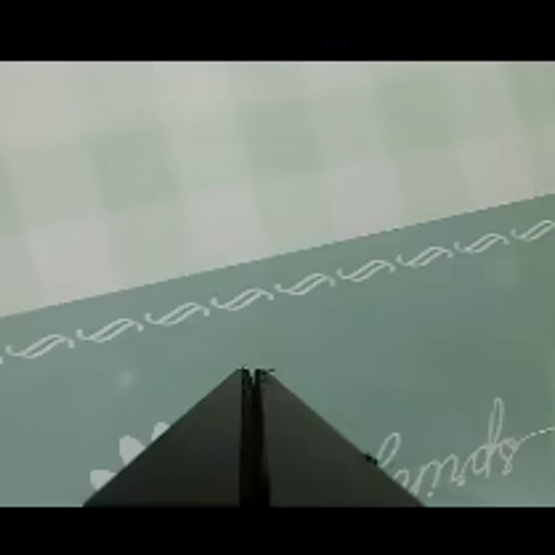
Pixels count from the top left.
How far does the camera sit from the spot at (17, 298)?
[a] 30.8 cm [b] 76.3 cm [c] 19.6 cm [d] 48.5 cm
a

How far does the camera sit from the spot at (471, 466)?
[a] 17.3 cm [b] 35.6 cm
b

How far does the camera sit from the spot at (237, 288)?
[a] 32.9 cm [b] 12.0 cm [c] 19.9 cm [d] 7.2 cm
a

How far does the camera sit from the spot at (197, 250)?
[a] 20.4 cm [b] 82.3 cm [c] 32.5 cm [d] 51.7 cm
c

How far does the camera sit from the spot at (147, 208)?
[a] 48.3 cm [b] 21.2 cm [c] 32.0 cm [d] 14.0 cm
c

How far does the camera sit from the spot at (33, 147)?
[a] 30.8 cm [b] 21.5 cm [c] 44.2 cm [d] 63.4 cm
a

